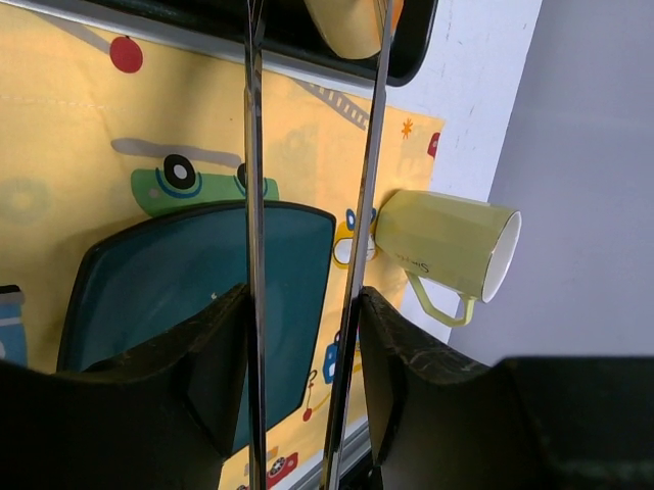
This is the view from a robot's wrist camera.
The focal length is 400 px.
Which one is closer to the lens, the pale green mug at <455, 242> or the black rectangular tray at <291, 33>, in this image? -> The black rectangular tray, I think.
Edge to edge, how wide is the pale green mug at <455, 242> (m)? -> Looks like 0.117 meters.
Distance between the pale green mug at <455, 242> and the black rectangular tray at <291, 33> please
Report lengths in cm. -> ~20.2 centimeters
